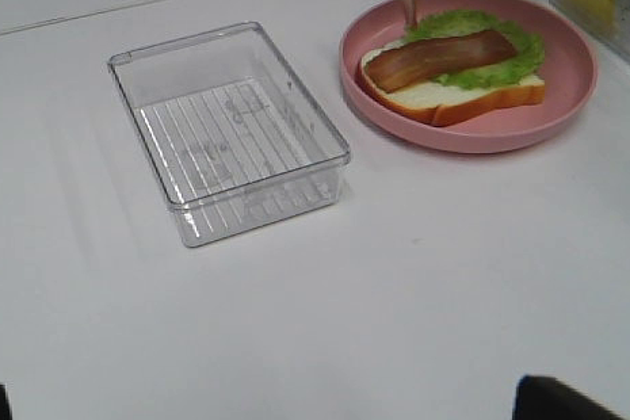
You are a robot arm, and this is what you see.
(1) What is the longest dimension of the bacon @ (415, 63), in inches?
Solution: Best guess, 5.0 in.
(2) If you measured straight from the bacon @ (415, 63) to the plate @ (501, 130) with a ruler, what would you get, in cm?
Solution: That's roughly 8.9 cm.
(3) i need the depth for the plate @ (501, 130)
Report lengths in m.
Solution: Roughly 0.539 m from the viewpoint.
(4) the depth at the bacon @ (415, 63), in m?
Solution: It's about 0.554 m away.
